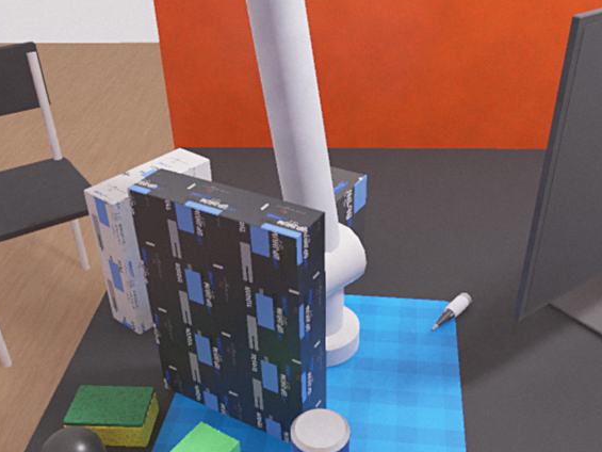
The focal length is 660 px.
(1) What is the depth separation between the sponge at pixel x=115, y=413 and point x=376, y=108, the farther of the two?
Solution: 628 millimetres
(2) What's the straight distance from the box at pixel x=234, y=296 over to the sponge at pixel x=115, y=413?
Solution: 209 millimetres
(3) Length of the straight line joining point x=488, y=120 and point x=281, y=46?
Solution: 784 millimetres
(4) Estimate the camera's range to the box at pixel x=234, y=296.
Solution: 663 millimetres
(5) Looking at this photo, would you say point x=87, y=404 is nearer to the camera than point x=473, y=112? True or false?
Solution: true
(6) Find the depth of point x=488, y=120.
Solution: 1360 millimetres
